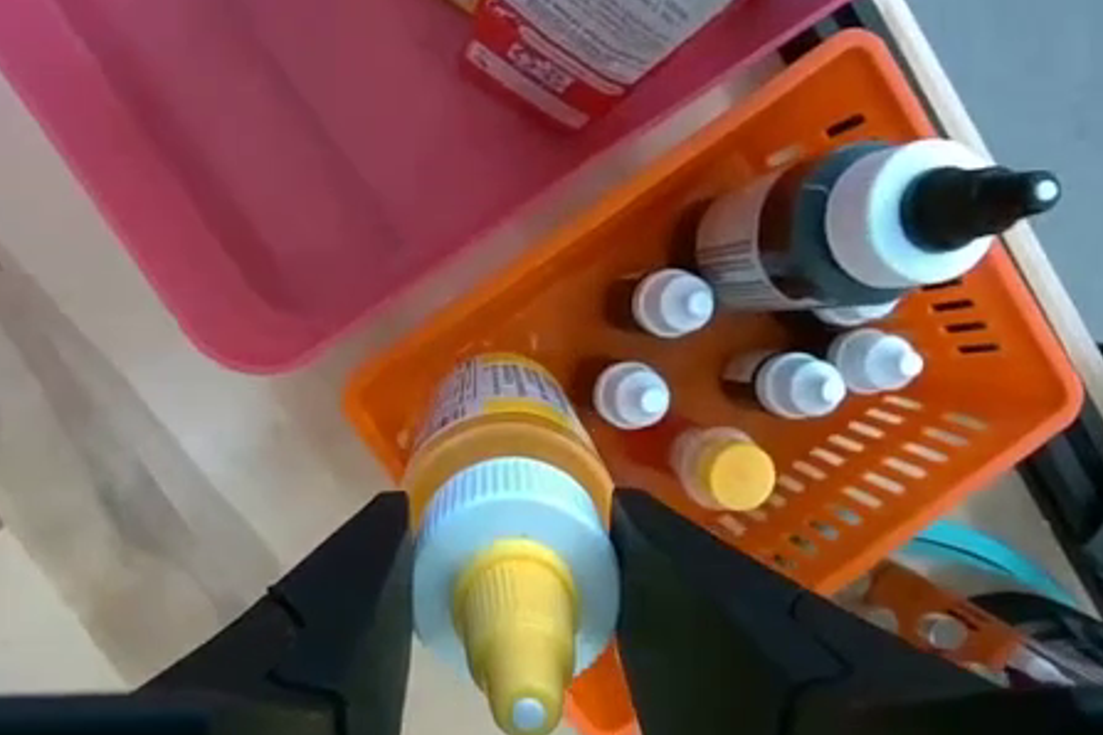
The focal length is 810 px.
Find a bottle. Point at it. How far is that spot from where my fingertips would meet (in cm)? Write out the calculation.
Where the fingertips would meet: at (528, 537), depth ≈ 10.9 cm
Bottle: at (867, 225), depth ≈ 15.1 cm
Ahead = object depth - fingertip depth = 15.1 - 10.9 = 4.2 cm
Right of the fingertips ≈ 6.8 cm
Down from the fingertips ≈ -5.2 cm
Straight-line distance = sqrt(ahead^2 + right^2 + down^2) = sqrt(4.2^2 + 6.8^2 + (-5.2)^2) = 9.5 cm
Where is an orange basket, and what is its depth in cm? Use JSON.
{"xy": [884, 462], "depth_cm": 22.1}
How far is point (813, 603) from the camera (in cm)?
7.2
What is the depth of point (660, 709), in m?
0.09
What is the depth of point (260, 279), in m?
0.24
